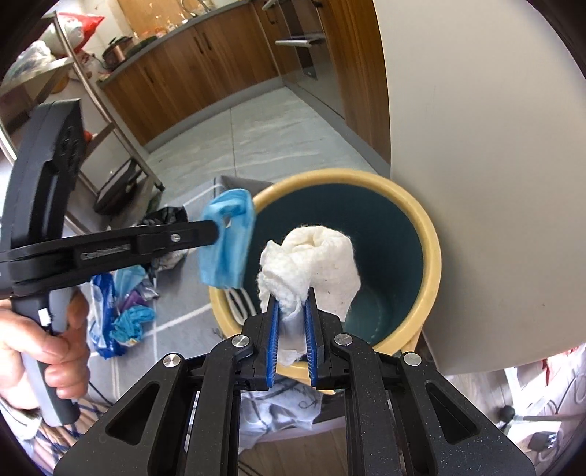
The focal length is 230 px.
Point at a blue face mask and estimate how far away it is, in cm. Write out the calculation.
Position in the image: (222, 260)
Edges: (221, 287), (230, 189)
Apparent size = sqrt((230 - 221)^2 + (287 - 189)^2) = 98 px
Actual size ≈ 7.6 cm
Depth = focal length * actual size / apparent size = 230 * 7.6 / 98 = 17.8 cm
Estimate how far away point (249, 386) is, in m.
0.063
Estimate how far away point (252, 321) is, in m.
0.090
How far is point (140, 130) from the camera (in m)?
1.294
